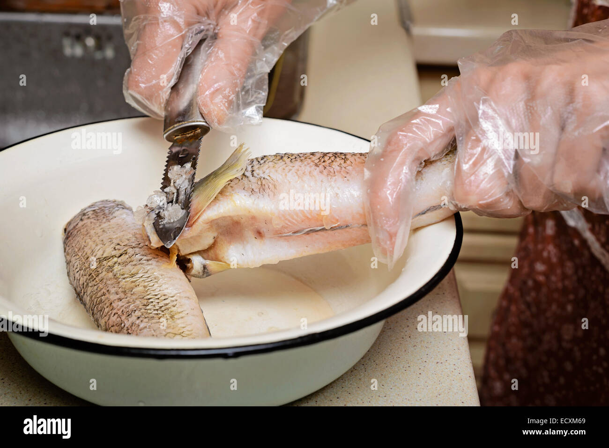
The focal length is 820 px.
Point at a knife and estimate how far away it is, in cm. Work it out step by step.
Position in the image: (181, 148)
Opposite edges: (170, 246), (203, 38)
Apparent size = sqrt((203 - 170)^2 + (246 - 38)^2) = 211 px
Physical size: about 15.4 cm
Distance from the camera = focal length * physical size / apparent size = 820 * 15.4 / 211 = 59.8 cm
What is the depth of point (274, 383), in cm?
46.5
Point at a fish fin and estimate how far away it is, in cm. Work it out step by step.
Position in the image: (217, 181)
Opposite edges: (188, 224), (247, 148)
Apparent size = sqrt((247 - 188)^2 + (224 - 148)^2) = 96 px
Physical size: about 6.4 cm
Distance from the camera = focal length * physical size / apparent size = 820 * 6.4 / 96 = 54.7 cm
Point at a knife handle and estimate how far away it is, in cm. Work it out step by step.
Position in the image: (186, 101)
Opposite edges: (178, 141), (201, 39)
Apparent size = sqrt((201 - 178)^2 + (141 - 39)^2) = 105 px
Physical size: about 7.8 cm
Distance from the camera = focal length * physical size / apparent size = 820 * 7.8 / 105 = 60.9 cm
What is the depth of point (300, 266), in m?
0.647
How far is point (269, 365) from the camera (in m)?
0.451
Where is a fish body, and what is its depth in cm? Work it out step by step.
Position in the image: (292, 208)
Opposite edges: (150, 237), (450, 178)
Apparent size = sqrt((450 - 150)^2 + (237 - 178)^2) = 306 px
Physical size: about 20.9 cm
Distance from the camera = focal length * physical size / apparent size = 820 * 20.9 / 306 = 56.0 cm
